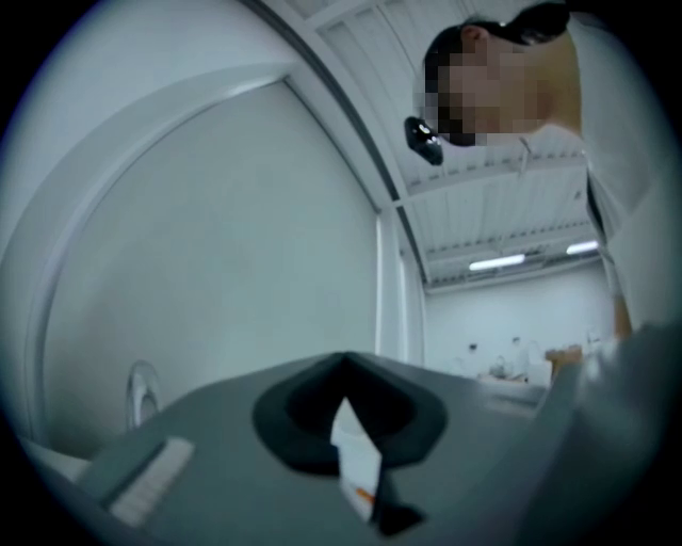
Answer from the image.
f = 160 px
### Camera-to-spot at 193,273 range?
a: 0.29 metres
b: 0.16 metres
a

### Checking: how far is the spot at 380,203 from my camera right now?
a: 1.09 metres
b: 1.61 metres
b

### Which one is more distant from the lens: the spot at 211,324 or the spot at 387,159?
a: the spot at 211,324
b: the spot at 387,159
b

